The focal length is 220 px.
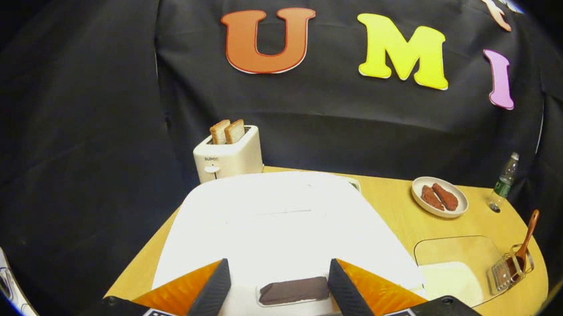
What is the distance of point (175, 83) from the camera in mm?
658

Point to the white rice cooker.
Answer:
(276, 229)

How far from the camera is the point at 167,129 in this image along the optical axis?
0.710 meters

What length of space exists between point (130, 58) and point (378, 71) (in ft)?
2.667

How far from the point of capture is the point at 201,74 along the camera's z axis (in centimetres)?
63.5

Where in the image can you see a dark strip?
(294, 289)

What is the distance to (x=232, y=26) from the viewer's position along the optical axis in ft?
1.881

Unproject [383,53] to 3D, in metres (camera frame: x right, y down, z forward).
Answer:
(0.316, -0.394, 0.550)

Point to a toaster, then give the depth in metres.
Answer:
(228, 153), 0.440 metres

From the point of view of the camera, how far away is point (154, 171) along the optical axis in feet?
2.275

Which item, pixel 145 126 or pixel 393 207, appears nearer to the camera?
pixel 393 207

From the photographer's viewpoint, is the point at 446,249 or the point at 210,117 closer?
the point at 446,249

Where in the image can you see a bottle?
(506, 175)

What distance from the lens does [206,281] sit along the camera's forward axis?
0.349 ft

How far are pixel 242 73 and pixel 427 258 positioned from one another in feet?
2.472

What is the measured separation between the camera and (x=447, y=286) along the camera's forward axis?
209 mm

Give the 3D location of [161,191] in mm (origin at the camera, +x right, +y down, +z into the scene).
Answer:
(-469, 137, 730)

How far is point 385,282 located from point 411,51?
0.743 metres

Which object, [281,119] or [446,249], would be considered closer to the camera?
[446,249]

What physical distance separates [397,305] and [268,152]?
0.680m

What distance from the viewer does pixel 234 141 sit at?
50.7 centimetres
